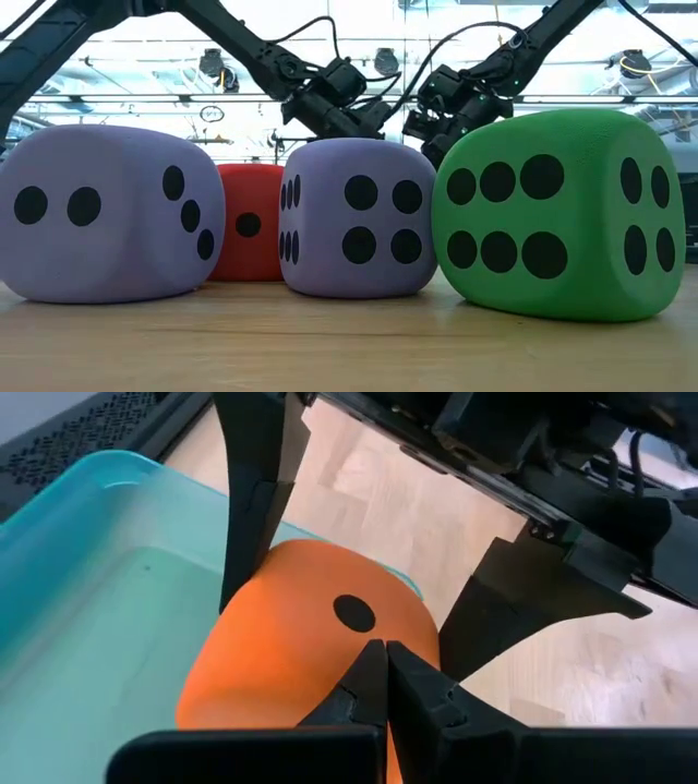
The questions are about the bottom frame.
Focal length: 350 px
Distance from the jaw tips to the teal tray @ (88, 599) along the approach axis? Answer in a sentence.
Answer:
For the fingertips to be even with the teal tray @ (88, 599), the arm must advance 65 mm.
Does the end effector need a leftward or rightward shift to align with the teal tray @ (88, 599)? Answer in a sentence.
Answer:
To grasp the teal tray @ (88, 599), the jaws have to slide left.
